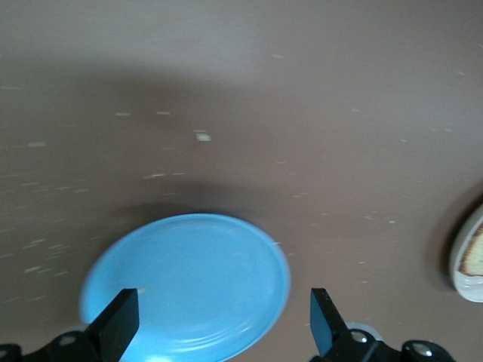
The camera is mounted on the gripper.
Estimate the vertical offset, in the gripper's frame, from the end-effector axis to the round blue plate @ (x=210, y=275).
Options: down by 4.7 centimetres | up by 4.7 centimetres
down by 4.7 centimetres
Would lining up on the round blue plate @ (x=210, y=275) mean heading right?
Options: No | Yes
No
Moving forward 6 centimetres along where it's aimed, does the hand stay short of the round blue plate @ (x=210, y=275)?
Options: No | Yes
Yes
